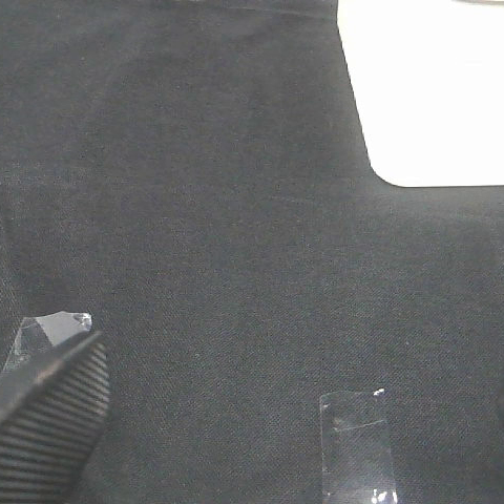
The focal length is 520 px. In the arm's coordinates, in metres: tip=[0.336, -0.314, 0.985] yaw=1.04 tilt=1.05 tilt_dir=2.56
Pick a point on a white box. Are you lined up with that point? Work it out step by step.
White box: pixel (474, 96)
Where the gripper would land if lowered vertically: below the image
Offset right in the image: about 0.148 m
Offset up in the image: about 0.286 m
Image right, in the arm's axes = (cos(yaw), sin(yaw)) = (cos(1.04), sin(1.04)) = (0.506, 0.862)
Image up, in the arm's axes = (-sin(yaw), cos(yaw)) = (-0.862, 0.506)
Move = offset right * image right + offset up * image up = 0.148 * (0.506, 0.862) + 0.286 * (-0.862, 0.506) = (-0.172, 0.272) m
Target = tip + move = (0.336, -0.314) + (-0.172, 0.272) = (0.164, -0.042) m
Length of the move = sqrt((-0.172)^2 + 0.272^2) = 0.322 m
Lined up (within 0.02 m)? 0.322 >= 0.02, so no
